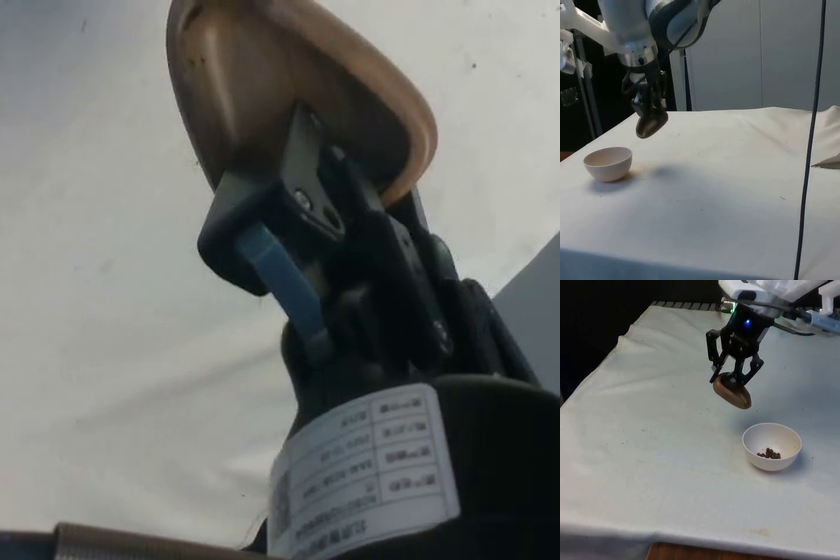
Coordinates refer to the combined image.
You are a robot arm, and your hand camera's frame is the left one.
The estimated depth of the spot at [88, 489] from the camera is 626 millimetres.
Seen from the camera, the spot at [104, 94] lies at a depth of 345 millimetres.
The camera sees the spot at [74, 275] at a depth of 423 millimetres.
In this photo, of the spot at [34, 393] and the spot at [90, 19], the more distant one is the spot at [34, 393].
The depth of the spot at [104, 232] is 410 millimetres.
